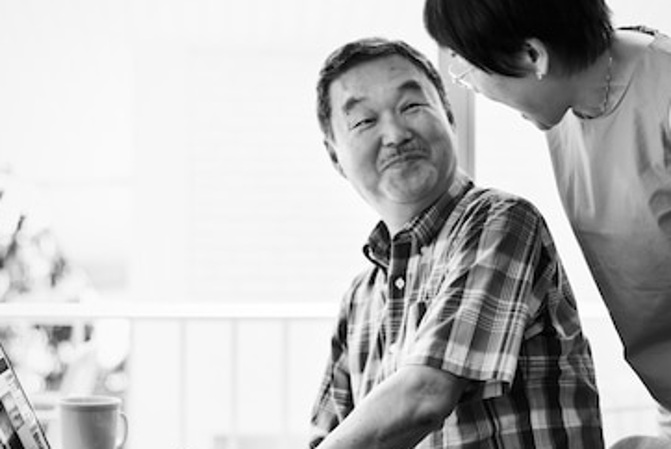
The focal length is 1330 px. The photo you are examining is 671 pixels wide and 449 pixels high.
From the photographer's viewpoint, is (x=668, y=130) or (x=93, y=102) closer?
(x=668, y=130)

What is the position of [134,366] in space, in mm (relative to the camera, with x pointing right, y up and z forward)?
(-1045, -737, 6933)

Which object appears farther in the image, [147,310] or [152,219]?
[152,219]

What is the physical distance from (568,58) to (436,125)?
0.70ft

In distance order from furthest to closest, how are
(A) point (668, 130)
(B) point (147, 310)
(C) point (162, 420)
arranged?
(C) point (162, 420) → (B) point (147, 310) → (A) point (668, 130)

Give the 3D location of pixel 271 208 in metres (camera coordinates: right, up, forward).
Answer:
(-0.33, 0.08, 6.95)

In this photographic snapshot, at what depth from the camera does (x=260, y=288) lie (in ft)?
23.5

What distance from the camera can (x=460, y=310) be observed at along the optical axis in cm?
163

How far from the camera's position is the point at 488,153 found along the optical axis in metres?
5.51

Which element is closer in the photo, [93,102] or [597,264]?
[597,264]

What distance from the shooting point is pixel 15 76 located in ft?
24.5

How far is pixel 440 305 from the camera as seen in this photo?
1.65 meters

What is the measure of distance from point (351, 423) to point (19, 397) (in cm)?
48

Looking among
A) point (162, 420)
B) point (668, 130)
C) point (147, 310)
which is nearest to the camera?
point (668, 130)

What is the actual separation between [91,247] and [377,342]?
6457mm

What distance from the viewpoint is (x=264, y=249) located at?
707 cm

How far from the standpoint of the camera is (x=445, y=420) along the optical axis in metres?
1.68

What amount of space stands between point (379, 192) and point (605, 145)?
316mm

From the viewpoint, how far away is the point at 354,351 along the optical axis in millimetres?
1935

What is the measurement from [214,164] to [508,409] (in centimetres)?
548

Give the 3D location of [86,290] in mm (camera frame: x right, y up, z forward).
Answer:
(-1479, -391, 7931)

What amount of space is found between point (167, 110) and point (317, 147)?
991 millimetres

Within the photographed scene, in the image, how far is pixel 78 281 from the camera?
310 inches
